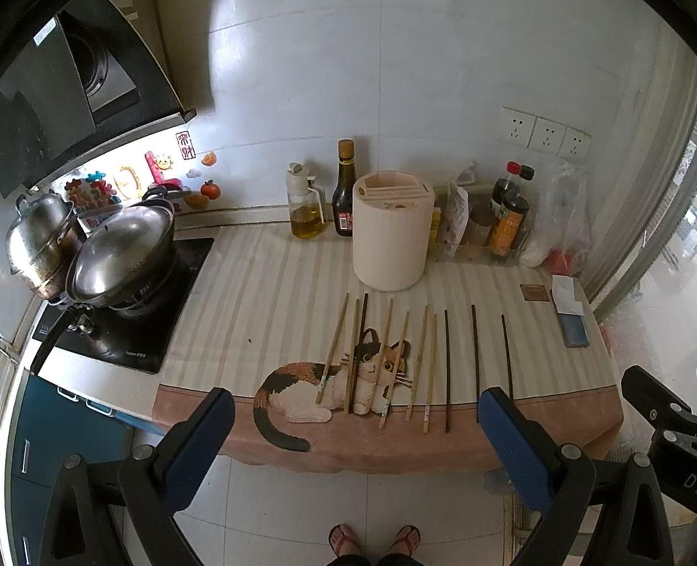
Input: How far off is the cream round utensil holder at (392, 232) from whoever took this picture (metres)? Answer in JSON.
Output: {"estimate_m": 0.374}
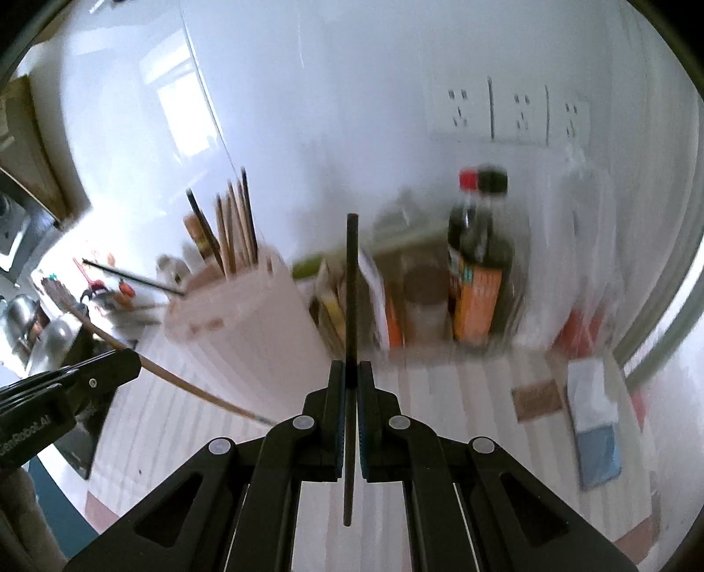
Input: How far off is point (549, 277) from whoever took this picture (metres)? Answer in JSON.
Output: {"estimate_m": 0.220}
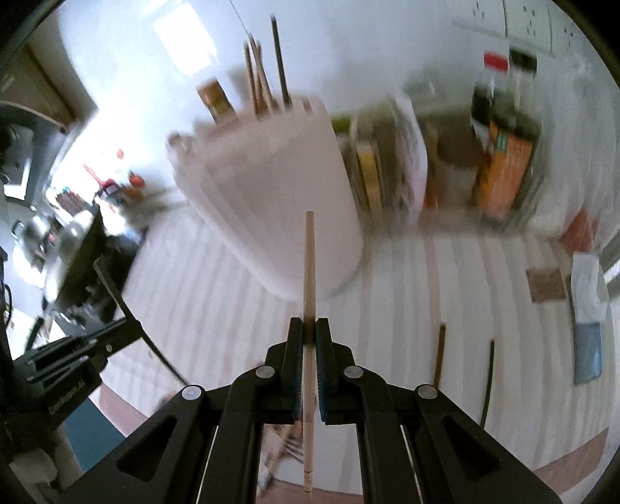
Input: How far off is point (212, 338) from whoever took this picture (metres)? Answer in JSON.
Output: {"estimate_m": 0.298}
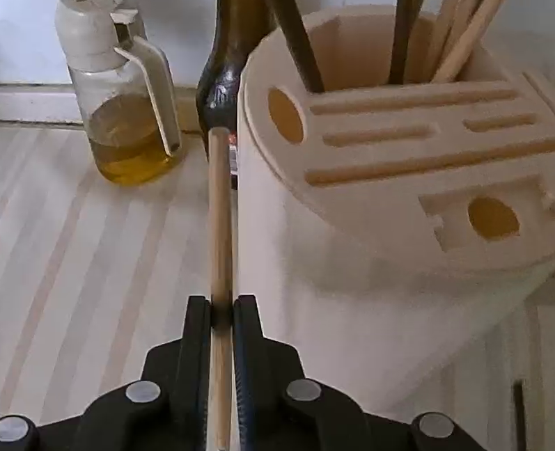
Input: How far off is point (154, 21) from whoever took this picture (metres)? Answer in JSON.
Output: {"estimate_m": 0.296}
